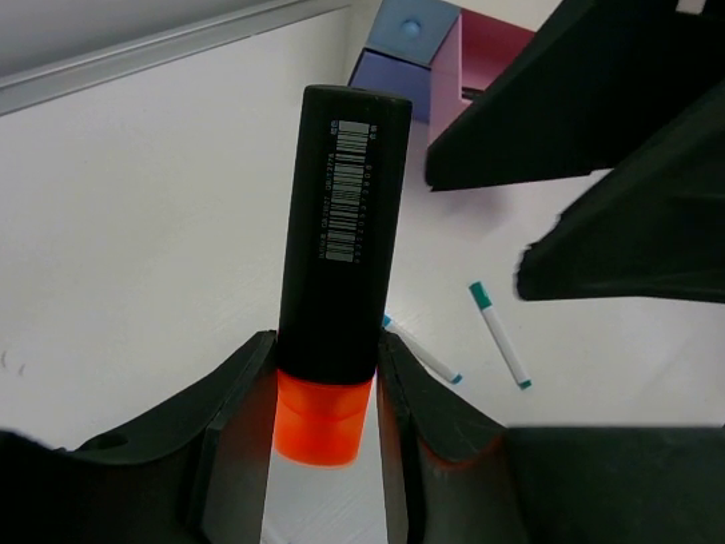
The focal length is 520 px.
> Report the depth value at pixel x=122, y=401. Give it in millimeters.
Approximately 423 millimeters
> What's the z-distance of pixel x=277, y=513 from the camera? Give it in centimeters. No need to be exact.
Approximately 43 centimeters
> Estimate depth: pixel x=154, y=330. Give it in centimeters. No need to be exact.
Approximately 45 centimeters
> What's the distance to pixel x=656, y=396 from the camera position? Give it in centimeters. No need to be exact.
Approximately 60 centimeters
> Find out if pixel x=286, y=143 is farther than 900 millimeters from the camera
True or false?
False
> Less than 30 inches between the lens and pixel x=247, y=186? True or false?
True
